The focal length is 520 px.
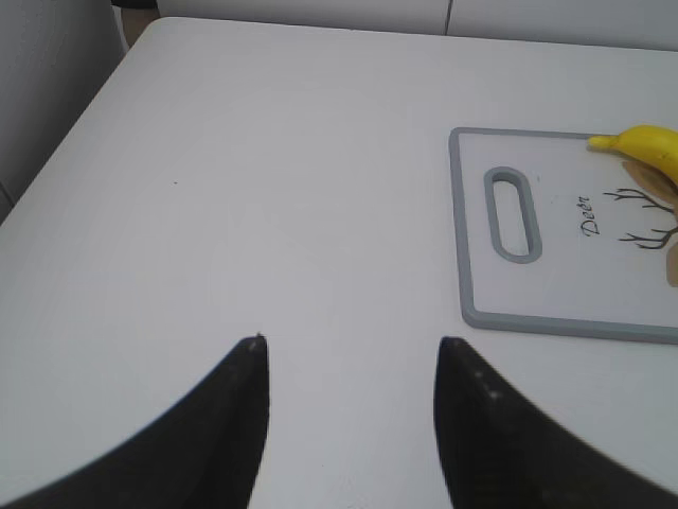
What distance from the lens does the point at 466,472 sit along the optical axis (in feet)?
0.301

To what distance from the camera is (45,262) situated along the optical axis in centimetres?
43.2

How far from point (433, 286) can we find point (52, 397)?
0.932 ft

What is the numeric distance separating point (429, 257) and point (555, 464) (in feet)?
1.196

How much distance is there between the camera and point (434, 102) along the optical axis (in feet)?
1.862

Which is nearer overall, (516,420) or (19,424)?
(516,420)

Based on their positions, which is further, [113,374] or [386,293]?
[386,293]

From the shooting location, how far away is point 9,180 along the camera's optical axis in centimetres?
53.7

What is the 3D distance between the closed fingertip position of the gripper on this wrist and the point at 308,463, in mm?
235

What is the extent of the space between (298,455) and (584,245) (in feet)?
0.923

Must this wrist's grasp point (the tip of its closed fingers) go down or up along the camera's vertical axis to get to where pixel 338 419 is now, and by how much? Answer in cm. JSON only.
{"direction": "down", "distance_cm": 8.7}

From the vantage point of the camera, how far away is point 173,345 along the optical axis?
38.1 centimetres

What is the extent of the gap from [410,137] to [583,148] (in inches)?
6.57

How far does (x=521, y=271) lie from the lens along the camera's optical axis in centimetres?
41.6

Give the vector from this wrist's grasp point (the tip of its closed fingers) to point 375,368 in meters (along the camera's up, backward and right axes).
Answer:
(-0.059, -0.249, 0.022)

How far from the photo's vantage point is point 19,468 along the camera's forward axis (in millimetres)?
327

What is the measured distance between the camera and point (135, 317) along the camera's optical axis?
1.300 feet

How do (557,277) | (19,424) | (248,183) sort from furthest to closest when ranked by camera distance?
(248,183)
(557,277)
(19,424)

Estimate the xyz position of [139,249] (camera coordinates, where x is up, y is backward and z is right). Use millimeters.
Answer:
(-9, -439, -170)

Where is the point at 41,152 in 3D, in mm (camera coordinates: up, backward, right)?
(97, -585, -334)

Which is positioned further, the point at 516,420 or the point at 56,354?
the point at 56,354

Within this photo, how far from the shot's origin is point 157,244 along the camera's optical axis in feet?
1.451

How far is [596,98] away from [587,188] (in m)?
0.154

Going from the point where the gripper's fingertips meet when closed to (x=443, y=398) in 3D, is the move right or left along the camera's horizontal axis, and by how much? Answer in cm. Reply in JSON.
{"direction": "right", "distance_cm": 1.8}

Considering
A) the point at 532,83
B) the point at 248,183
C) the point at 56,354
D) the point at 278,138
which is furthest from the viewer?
the point at 532,83

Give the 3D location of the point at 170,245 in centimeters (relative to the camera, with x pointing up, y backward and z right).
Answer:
(-0.5, -44.1, -14.5)

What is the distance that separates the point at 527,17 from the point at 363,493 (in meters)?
0.580
